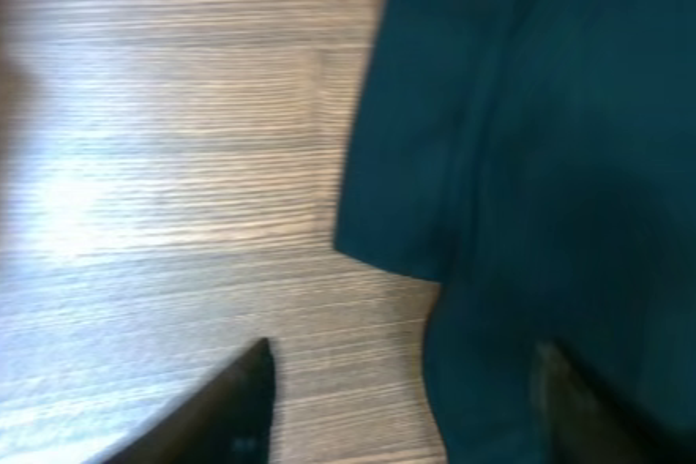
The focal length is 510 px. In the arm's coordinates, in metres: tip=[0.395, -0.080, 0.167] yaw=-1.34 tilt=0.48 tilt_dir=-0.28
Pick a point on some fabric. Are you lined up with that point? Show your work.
Fabric: at (630, 166)
Going straight down, the gripper lands at: (324, 232)
Error right in the image ≈ 0.168 m
Error up in the image ≈ 0.037 m
Image right, in the arm's axes = (cos(yaw), sin(yaw)) = (cos(-1.34), sin(-1.34)) = (0.229, -0.973)
Image up, in the arm's axes = (-sin(yaw), cos(yaw)) = (0.973, 0.229)
Move = error right × image right + error up × image up = 0.168 × (0.229, -0.973) + 0.037 × (0.973, 0.229) = (0.074, -0.155) m
Target = tip + move = (0.395, -0.080) + (0.074, -0.155) = (0.469, -0.235) m
Distance to move = √(0.074² + (-0.155)²) = 0.172 m
Lined up (within 0.02 m)? 0.172 ≥ 0.02, so no
